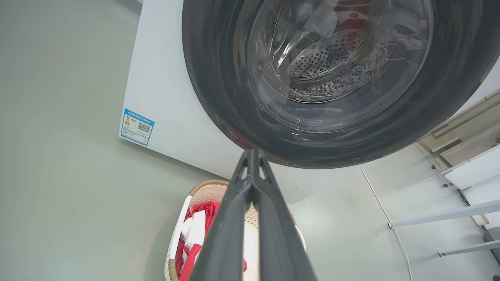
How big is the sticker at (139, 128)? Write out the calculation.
True span ≈ 7.8 cm
Edge pixels: (122, 122), (151, 133)
Apparent span = √((151 − 122)² + (133 − 122)²) = 31 px
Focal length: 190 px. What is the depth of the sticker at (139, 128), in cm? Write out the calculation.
Depth = focal length × true span ÷ apparent span = 190 × 7.8 ÷ 31 = 47.8 cm
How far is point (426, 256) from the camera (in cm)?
120.2
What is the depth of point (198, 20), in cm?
28.8
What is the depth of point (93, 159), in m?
0.436
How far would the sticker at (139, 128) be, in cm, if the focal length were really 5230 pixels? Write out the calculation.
Depth = focal length × true span ÷ apparent span = 5230 × 7.8 ÷ 31 = 1315.9 cm
